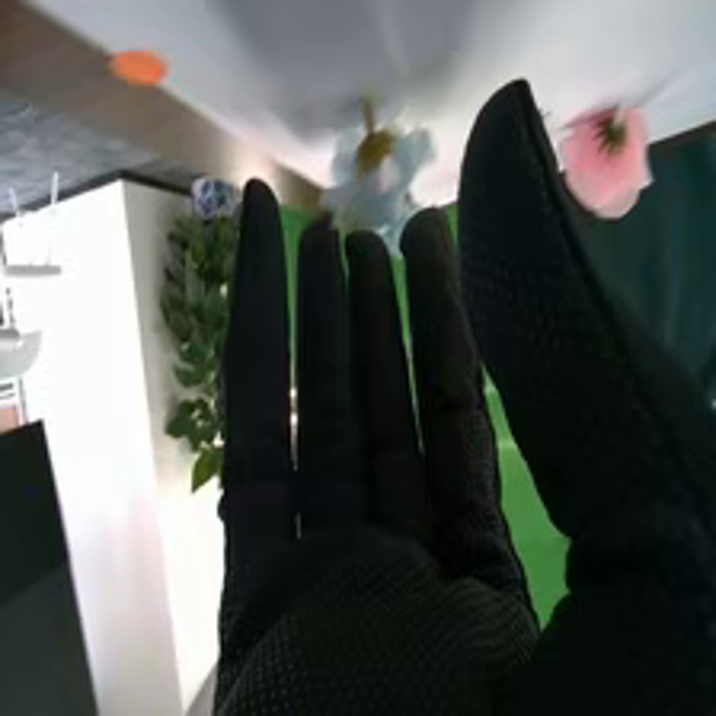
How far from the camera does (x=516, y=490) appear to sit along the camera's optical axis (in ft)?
4.32

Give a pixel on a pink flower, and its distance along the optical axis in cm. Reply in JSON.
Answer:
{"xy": [608, 158], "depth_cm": 20.5}

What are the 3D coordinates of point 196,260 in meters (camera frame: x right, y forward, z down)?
(-1.179, 2.576, -0.384)

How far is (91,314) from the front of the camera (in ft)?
7.33

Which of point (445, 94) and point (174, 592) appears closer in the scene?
point (445, 94)

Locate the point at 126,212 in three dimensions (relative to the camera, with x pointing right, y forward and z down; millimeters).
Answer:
(-1438, 2193, -493)

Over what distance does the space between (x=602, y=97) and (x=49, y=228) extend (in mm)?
2932

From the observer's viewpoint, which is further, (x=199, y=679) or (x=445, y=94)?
(x=199, y=679)

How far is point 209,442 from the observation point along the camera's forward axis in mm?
2707

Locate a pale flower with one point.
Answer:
(381, 174)

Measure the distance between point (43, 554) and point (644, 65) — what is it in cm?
78.8

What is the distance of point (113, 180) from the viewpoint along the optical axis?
7.157 feet

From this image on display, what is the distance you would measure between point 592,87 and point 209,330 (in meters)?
2.70

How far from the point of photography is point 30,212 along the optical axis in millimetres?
2233

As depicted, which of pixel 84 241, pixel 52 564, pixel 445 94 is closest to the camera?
pixel 445 94

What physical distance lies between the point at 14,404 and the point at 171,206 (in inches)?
46.70

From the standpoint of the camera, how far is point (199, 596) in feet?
8.47

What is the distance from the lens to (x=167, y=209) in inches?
100.28

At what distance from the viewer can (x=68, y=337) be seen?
7.390 ft
